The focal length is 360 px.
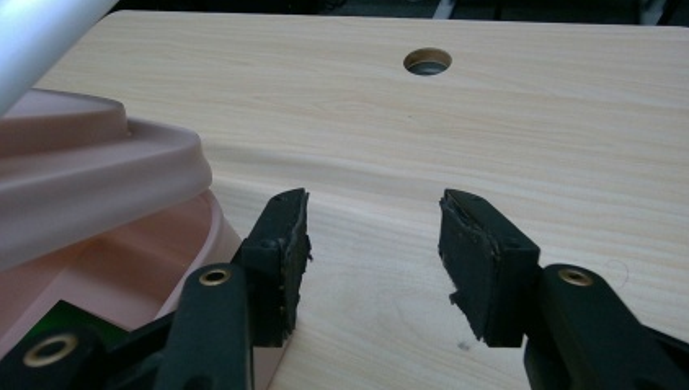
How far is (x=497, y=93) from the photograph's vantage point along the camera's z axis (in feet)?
1.076

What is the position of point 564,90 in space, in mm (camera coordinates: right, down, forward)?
(197, -94, 317)

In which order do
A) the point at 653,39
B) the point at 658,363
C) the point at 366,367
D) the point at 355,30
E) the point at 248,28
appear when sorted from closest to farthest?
1. the point at 658,363
2. the point at 366,367
3. the point at 653,39
4. the point at 355,30
5. the point at 248,28

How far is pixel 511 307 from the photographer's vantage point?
0.244ft

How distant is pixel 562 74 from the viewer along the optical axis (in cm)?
32.9

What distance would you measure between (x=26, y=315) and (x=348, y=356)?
0.247 metres

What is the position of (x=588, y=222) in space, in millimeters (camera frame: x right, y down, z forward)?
(167, 19, 242)

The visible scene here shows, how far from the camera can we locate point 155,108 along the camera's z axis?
1.314 ft

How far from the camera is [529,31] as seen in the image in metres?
0.374

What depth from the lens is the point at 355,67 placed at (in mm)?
386

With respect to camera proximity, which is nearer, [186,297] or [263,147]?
[186,297]

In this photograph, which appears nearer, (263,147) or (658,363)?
(658,363)

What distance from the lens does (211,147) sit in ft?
1.140

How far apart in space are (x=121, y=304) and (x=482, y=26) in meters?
0.437

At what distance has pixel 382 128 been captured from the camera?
326mm

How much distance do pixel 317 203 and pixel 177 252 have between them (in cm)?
11.2

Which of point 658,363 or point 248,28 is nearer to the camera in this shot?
point 658,363

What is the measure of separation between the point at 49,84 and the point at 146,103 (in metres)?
0.187

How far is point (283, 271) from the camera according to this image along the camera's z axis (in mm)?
74

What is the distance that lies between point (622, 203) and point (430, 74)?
0.683 feet

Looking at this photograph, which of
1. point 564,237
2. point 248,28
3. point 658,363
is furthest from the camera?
point 248,28

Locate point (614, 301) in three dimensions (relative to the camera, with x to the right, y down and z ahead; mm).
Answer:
(47, 18, 61)

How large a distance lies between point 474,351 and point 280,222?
0.576 ft
